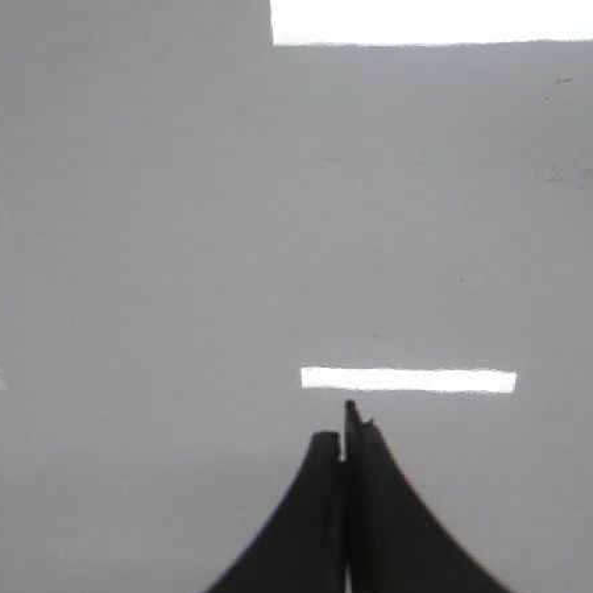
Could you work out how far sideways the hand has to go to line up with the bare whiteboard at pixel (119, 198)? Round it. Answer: 0.12 meters left.
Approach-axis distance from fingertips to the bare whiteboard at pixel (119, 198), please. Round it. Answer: Still 0.26 meters.
